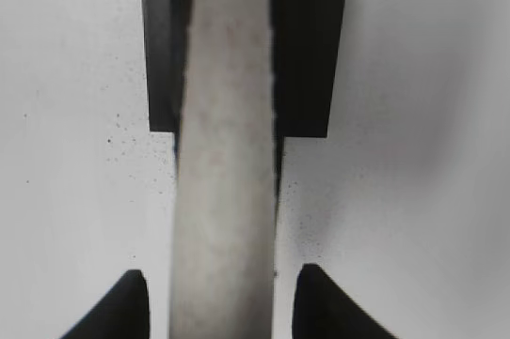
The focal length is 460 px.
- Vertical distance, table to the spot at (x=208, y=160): 5.2 inches.
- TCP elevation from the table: 4.1 inches.
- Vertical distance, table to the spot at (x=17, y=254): 0.0 inches.
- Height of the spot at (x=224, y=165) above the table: 5.2 inches.
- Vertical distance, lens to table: 7.8 inches.
